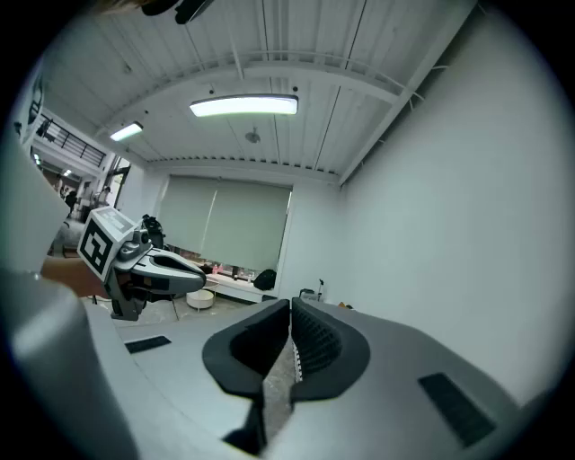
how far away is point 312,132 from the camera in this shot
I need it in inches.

Roughly 78.5 in

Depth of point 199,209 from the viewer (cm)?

Roughly 339.1 cm

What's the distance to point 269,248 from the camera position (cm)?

Roughly 319.8 cm

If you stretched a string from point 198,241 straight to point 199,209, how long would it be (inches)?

Roughly 34.6 in

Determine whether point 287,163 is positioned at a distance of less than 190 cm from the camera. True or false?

False

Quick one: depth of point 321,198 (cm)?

Roughly 310.6 cm

